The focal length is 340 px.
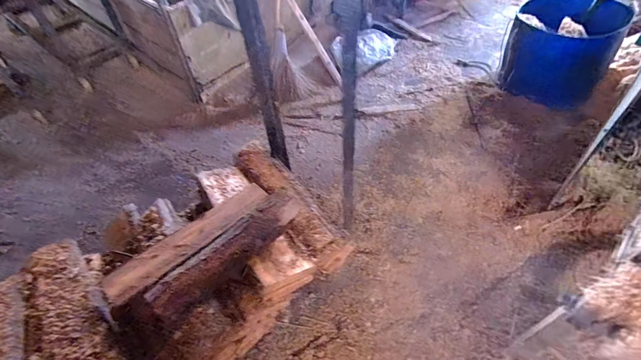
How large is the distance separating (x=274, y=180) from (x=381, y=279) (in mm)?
603

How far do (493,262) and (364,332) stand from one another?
0.606m

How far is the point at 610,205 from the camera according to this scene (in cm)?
140.3

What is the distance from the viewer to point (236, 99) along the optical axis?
2253 mm

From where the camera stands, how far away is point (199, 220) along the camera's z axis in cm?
100.2

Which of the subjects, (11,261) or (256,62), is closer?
(256,62)

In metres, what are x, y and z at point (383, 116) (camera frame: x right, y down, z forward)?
(0.373, -0.380, 2.021)

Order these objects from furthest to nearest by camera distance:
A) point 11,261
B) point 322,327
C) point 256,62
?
point 11,261, point 322,327, point 256,62

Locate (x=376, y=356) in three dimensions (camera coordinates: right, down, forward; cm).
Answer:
(19.9, 62.5, 120.2)

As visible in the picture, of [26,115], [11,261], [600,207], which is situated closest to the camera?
[600,207]

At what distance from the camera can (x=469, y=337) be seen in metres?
1.224

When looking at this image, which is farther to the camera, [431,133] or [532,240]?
[431,133]

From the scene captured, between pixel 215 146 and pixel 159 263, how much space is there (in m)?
1.096

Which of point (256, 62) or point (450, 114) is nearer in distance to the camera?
point (256, 62)

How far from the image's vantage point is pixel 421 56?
243.5 centimetres

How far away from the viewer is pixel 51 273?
36.43 inches

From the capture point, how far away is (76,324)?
835 mm

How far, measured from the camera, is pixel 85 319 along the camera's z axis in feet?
2.790

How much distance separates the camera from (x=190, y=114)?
6.848ft

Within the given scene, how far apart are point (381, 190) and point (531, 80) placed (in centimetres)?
118.5

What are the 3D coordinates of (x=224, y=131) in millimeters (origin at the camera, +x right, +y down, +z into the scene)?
(-565, -285, 2002)

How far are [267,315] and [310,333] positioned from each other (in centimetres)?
34.1

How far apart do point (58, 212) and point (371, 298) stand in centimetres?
167.9
